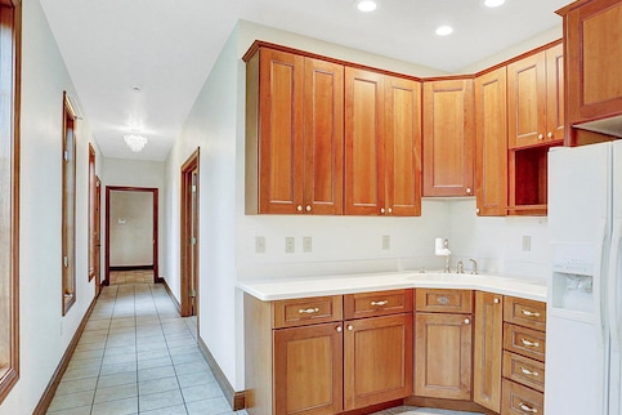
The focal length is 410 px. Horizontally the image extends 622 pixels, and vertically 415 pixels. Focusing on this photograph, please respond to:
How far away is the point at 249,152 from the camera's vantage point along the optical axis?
293 cm

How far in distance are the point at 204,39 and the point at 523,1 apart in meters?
2.32

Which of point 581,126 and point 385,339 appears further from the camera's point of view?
point 385,339

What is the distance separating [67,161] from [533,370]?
4306 mm

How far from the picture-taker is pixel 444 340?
8.95ft

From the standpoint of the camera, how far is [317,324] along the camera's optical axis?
249 cm

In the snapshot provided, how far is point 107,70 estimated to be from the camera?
13.4ft

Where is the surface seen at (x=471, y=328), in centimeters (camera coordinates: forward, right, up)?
(266, 108, -81)

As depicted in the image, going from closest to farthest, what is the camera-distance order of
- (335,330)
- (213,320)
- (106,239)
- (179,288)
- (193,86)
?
(335,330) → (213,320) → (193,86) → (179,288) → (106,239)

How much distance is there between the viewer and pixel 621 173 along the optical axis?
1743 millimetres

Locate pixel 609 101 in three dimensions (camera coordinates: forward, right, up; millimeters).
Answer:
(1979, 1507, 535)

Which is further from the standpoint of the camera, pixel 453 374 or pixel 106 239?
pixel 106 239

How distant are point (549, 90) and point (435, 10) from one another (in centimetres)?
92

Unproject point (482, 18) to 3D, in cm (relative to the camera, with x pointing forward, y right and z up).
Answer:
(284, 120, 131)

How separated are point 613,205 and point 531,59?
1.40 meters

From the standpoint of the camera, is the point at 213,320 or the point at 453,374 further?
the point at 213,320

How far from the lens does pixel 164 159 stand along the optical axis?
8963 millimetres

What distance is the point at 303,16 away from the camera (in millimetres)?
2910

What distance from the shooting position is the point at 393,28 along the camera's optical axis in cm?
305

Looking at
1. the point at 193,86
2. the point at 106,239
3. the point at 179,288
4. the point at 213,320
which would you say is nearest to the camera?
the point at 213,320

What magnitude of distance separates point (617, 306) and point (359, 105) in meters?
2.08

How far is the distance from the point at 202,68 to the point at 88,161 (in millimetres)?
2617

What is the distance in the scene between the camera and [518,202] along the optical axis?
2.90 m
